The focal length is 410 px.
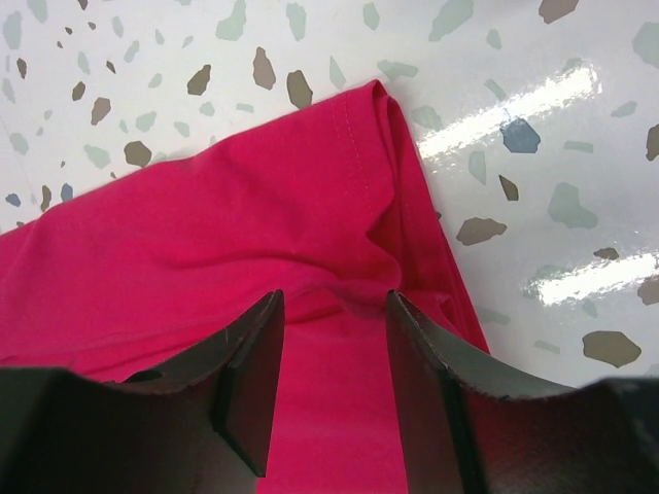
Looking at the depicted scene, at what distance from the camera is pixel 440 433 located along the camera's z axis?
0.073 meters

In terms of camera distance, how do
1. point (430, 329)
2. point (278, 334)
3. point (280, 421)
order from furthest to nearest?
point (280, 421) > point (278, 334) > point (430, 329)

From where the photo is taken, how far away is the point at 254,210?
205 millimetres

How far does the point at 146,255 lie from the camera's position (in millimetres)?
234

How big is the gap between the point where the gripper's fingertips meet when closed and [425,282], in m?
0.055

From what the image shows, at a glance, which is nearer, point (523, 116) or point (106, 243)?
point (523, 116)

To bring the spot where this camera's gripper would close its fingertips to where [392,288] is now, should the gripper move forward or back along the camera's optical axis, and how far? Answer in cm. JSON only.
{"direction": "forward", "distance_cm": 3.9}

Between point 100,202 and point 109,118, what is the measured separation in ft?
0.171

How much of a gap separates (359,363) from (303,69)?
0.484ft

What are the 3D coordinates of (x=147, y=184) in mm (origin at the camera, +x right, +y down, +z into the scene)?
(-106, -38, 224)

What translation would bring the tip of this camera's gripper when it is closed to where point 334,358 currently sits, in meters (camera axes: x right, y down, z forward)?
(0.000, 0.036, 0.057)

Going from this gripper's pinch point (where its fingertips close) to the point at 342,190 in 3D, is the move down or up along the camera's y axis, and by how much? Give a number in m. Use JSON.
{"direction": "up", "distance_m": 0.047}

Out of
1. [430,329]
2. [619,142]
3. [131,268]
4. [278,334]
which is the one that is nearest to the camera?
[430,329]

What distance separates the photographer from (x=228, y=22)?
0.675 ft

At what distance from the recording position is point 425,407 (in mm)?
84

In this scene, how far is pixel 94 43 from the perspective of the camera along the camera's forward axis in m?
0.239

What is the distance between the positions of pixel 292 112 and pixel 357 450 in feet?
0.572

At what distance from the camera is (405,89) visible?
0.181 meters

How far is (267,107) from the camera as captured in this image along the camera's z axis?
0.679 feet

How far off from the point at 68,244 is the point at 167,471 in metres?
0.251

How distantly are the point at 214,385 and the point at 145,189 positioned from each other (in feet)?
0.615

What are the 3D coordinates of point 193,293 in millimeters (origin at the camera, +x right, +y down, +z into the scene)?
(-82, 23, 229)

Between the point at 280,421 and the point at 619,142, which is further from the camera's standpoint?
the point at 280,421

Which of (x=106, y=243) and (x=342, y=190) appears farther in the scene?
(x=106, y=243)

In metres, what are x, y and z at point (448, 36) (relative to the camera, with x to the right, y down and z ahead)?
(0.047, -0.092, 0.171)

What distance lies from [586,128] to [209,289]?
19.5 cm

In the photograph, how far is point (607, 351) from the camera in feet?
0.561
